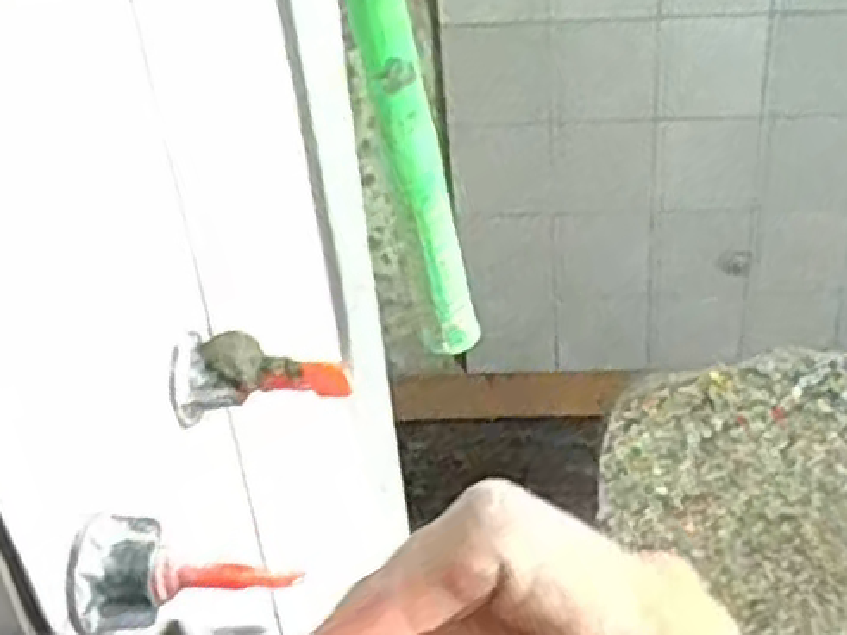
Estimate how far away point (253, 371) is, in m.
0.36
